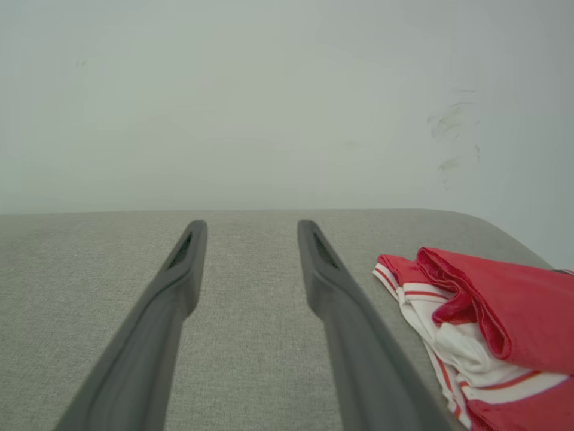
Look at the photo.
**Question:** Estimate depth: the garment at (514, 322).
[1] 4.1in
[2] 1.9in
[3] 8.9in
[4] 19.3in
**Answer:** [3] 8.9in

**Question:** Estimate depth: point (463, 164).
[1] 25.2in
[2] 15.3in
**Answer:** [1] 25.2in

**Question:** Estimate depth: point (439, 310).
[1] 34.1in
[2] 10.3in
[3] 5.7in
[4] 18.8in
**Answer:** [2] 10.3in

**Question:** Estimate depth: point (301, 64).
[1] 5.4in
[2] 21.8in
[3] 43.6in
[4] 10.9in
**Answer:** [2] 21.8in

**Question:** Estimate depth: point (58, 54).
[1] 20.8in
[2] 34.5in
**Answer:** [1] 20.8in

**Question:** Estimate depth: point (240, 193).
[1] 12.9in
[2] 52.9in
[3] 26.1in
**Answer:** [3] 26.1in

